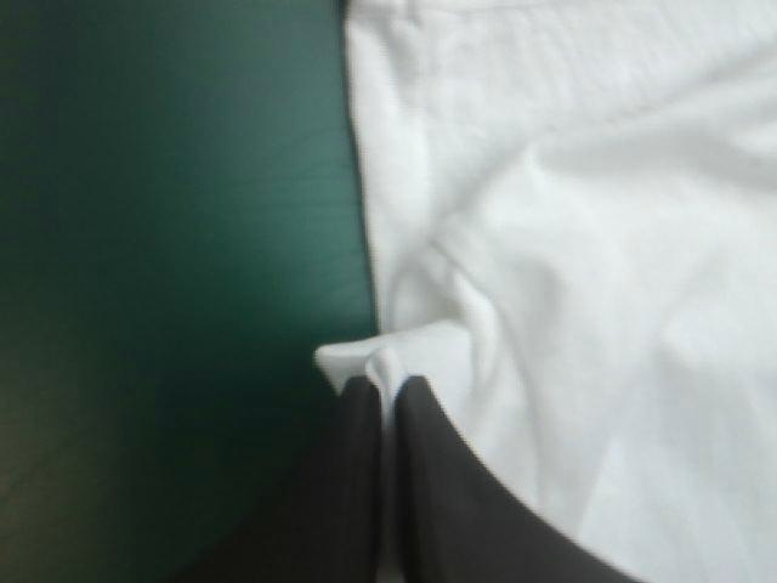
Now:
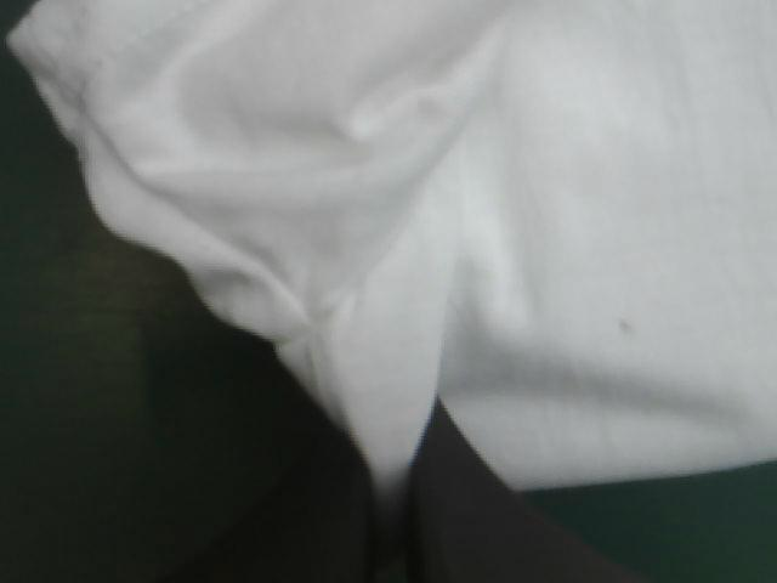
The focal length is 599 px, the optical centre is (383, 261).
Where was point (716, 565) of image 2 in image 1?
out of view
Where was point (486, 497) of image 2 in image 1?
on the gripper
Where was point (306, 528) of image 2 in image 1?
on the gripper
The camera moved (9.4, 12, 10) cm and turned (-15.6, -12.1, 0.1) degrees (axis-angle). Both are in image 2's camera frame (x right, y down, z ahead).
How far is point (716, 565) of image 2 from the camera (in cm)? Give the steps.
Match in image 1: out of view, so can't triangulate
Depth ≈ 11.8 cm
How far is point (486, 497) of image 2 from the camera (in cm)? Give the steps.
Match in image 1: it moves with the camera, so can't triangulate
Depth ≈ 7.5 cm
